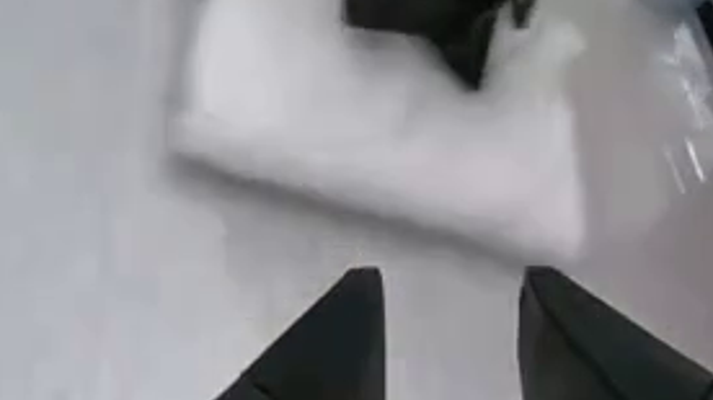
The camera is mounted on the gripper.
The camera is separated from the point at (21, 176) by 16 inches.
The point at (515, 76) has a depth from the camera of 24 inches.
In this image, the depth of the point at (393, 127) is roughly 21 inches.
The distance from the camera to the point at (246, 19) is 21 inches.
